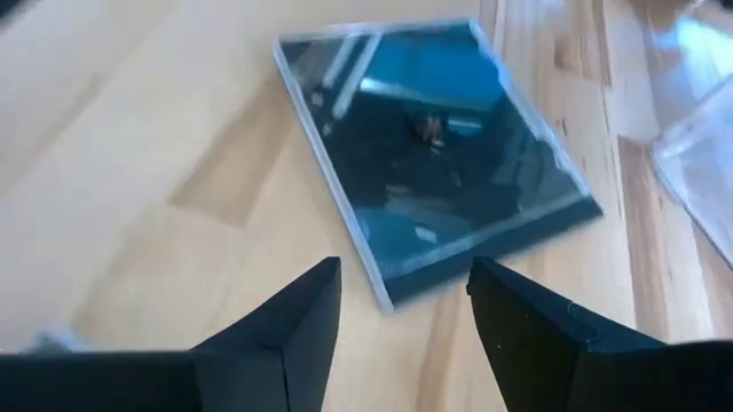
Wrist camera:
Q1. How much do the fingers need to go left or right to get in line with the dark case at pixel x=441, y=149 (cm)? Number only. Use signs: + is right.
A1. 2.4

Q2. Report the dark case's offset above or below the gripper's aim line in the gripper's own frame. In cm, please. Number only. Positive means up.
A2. 1.7

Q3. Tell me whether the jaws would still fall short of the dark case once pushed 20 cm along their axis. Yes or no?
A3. no

